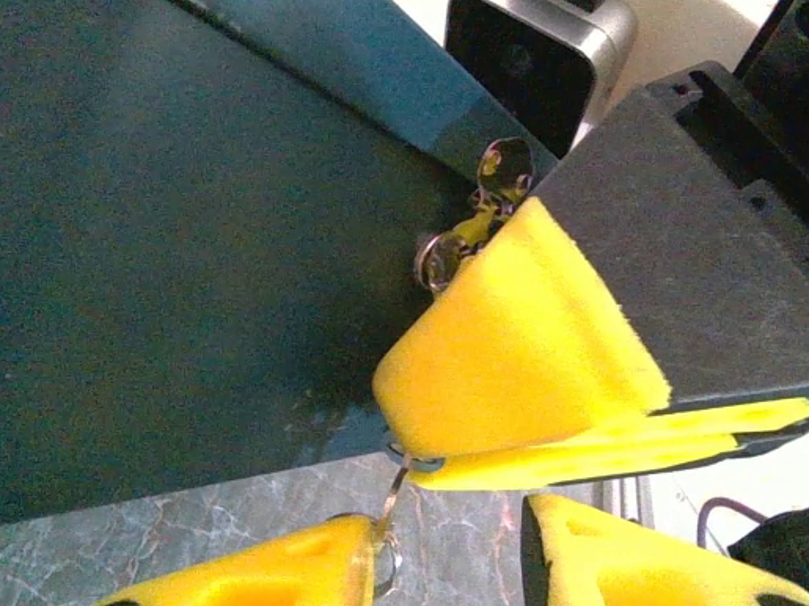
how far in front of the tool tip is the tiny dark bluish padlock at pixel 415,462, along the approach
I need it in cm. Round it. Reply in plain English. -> The gripper's remaining advance to be level with the tiny dark bluish padlock at pixel 415,462 is 1 cm.
